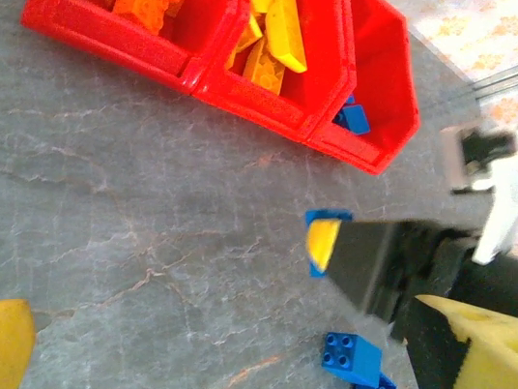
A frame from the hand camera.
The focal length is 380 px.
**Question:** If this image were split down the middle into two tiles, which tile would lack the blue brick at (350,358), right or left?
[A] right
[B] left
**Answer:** [B] left

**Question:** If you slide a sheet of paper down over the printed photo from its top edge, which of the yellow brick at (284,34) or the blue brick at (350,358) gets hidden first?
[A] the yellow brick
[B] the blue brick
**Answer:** [A] the yellow brick

